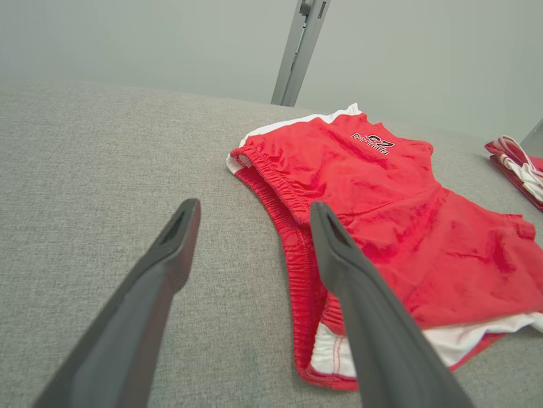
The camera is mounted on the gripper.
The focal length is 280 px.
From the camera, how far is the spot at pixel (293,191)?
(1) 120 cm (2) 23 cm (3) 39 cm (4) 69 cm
(2)
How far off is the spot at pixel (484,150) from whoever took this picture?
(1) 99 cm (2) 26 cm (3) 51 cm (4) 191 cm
(3)
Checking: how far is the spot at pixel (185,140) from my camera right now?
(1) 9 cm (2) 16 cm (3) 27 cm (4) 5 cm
(3)
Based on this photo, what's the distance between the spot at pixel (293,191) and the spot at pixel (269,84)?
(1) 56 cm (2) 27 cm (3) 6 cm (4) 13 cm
(1)
